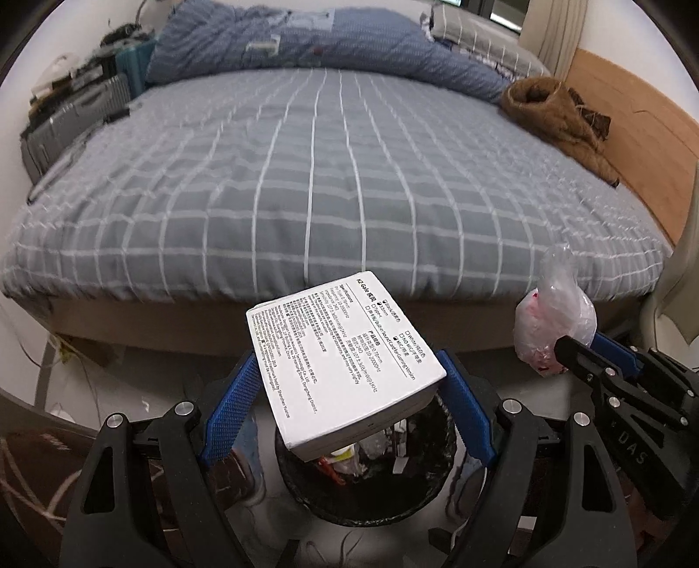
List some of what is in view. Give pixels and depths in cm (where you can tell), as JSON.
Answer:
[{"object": "white printed box", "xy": [344, 362], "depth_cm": 10.4}, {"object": "black-lined trash bin", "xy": [305, 485], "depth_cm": 32.4}, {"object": "blue quilt", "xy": [305, 39]}, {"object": "plastic bag", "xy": [555, 315], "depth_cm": 12.2}, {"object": "bed", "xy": [315, 184], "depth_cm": 24.7}, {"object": "brown fuzzy garment", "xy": [555, 117]}]

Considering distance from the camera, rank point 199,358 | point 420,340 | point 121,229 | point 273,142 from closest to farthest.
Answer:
point 420,340
point 121,229
point 273,142
point 199,358

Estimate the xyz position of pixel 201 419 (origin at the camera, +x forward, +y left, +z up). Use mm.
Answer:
(67, 45, -41)

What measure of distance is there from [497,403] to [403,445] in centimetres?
46.4

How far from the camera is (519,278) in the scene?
0.25 m

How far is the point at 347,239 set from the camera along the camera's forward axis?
230mm

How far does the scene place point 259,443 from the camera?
1.730 feet

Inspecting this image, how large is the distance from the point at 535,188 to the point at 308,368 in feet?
1.44

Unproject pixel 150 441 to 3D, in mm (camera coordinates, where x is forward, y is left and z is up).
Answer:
(55, 60, -47)

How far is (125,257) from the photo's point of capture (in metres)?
0.20

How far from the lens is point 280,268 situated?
0.745 feet

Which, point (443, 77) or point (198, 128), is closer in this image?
point (198, 128)

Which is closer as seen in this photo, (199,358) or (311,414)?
(311,414)

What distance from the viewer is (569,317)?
117 millimetres

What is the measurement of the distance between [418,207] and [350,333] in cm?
17.8

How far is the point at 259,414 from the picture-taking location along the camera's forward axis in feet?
1.87

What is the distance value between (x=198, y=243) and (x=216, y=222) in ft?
0.09

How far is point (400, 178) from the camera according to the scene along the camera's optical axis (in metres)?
0.27
